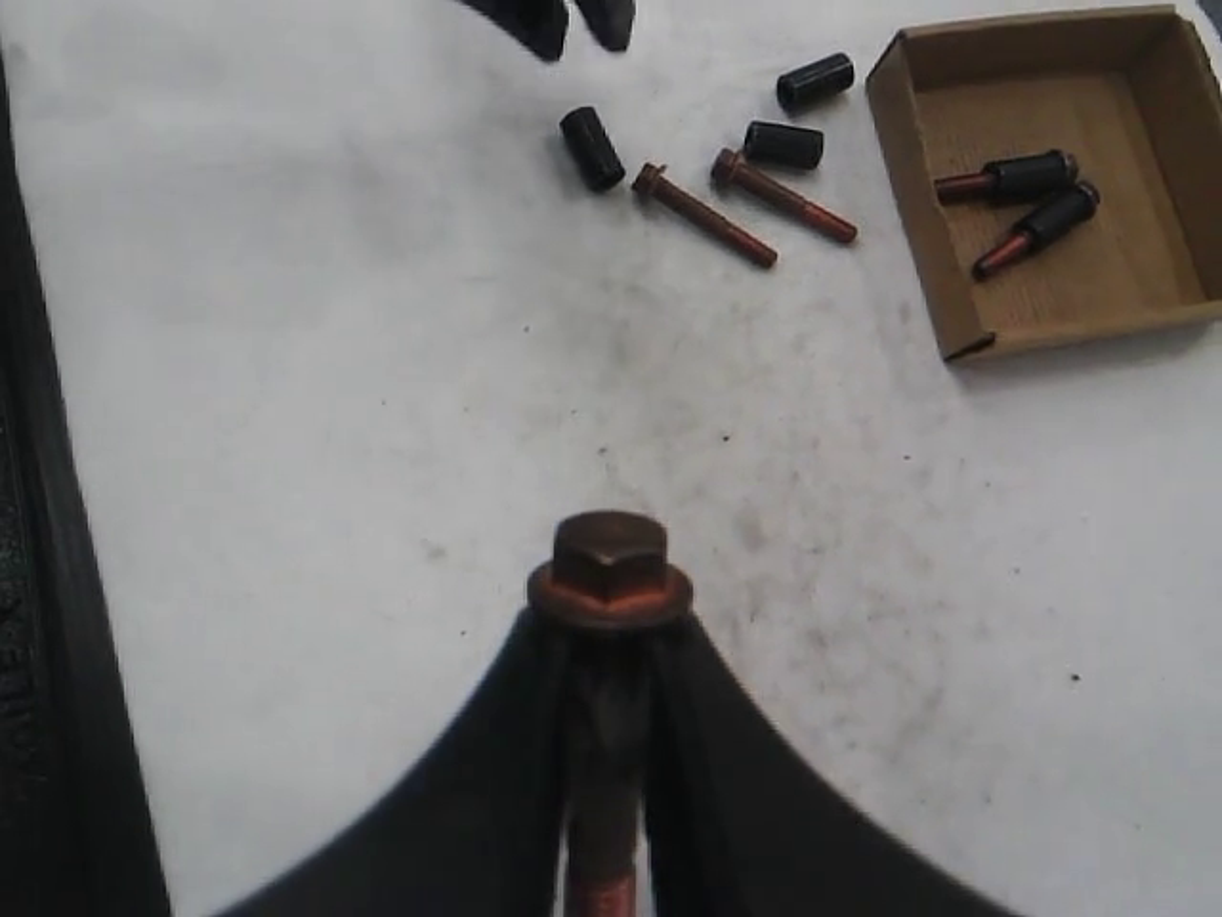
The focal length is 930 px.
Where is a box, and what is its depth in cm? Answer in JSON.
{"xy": [1114, 86], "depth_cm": 48.4}
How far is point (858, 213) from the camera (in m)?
0.445
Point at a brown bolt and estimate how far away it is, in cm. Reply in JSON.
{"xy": [732, 170], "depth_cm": 42.3}
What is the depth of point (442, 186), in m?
0.414
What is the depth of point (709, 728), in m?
0.086
